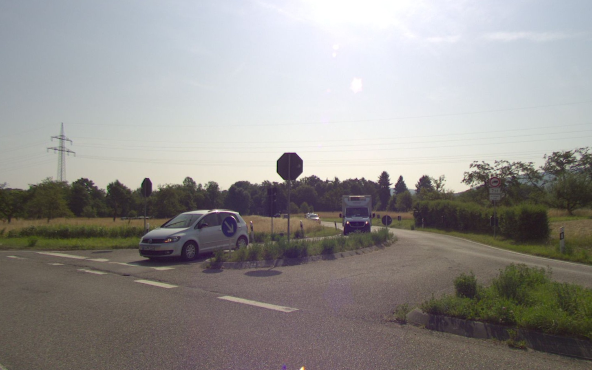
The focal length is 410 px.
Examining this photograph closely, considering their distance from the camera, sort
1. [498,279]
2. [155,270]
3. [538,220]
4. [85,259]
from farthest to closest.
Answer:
[538,220] → [85,259] → [155,270] → [498,279]

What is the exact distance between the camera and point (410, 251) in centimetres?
1579

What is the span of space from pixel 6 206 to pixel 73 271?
7054 centimetres

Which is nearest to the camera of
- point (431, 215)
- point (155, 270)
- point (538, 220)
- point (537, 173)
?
point (155, 270)

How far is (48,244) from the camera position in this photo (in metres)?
18.5

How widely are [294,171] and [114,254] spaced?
7989 mm

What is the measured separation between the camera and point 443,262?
12002mm

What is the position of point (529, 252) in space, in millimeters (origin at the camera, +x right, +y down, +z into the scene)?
(9421, 2652, 16039)

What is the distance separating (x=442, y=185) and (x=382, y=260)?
55255 mm

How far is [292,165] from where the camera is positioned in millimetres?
13446

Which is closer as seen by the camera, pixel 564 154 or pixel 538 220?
pixel 538 220

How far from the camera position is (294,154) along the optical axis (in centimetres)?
1348

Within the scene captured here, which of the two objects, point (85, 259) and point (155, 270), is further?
point (85, 259)

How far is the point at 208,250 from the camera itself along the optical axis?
13303 millimetres

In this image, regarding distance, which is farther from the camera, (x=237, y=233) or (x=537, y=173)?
(x=537, y=173)

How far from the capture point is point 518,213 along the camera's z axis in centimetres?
1973

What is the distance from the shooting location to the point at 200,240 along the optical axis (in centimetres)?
1294

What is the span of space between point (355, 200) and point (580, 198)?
29.4m

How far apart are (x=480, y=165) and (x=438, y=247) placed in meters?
42.0

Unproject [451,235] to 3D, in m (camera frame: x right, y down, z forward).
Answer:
(11.03, 3.50, 28.50)

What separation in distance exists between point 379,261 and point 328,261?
5.14 feet

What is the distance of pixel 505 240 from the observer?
70.7 ft

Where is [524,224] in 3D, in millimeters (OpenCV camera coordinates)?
(11072, 1873, 19340)
